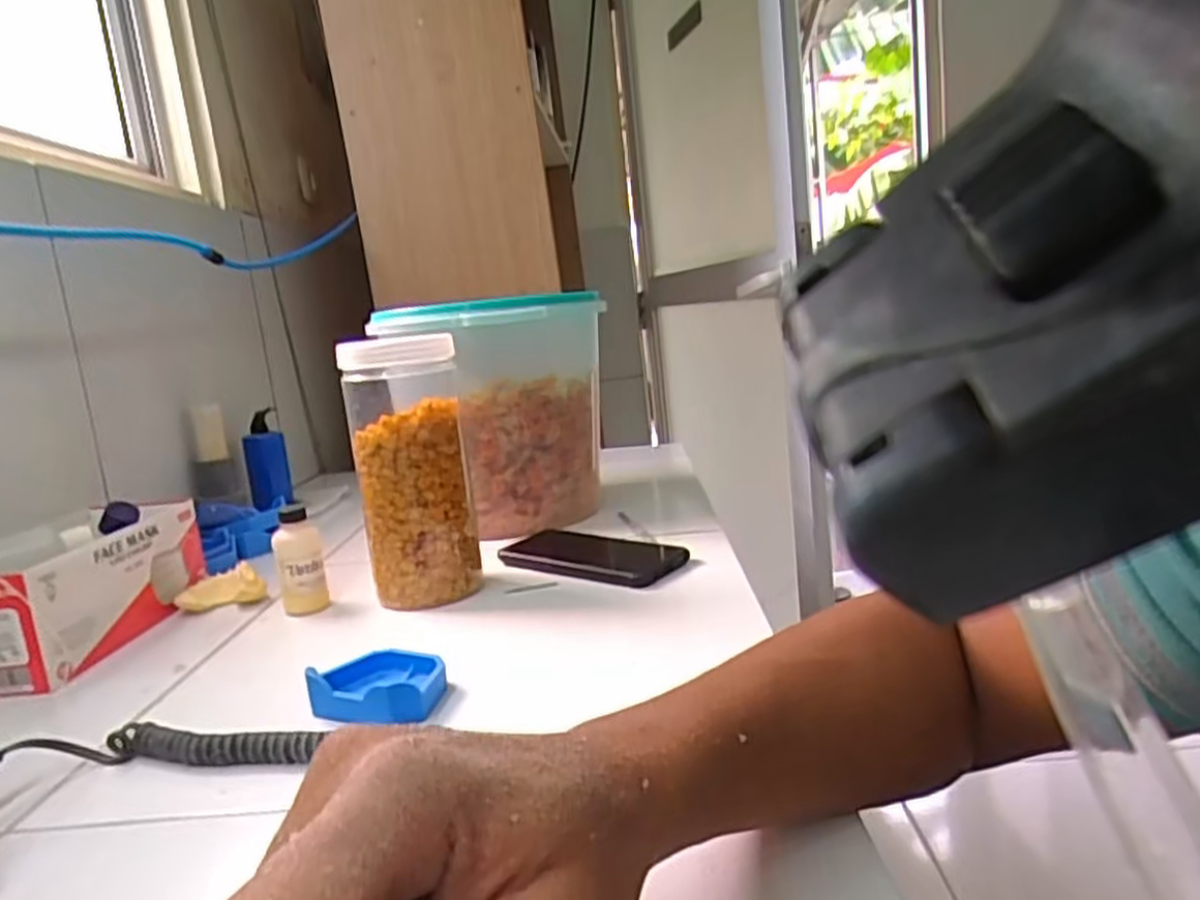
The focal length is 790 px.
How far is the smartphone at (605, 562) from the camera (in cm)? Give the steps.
Edges: (505, 546), (678, 570)
True span across the view ≈ 15.6 cm
Apparent span = sqrt((678 - 505)^2 + (570 - 546)^2) = 175 px
Depth = focal length * true span / apparent span = 790 * 15.6 / 175 = 70.4 cm
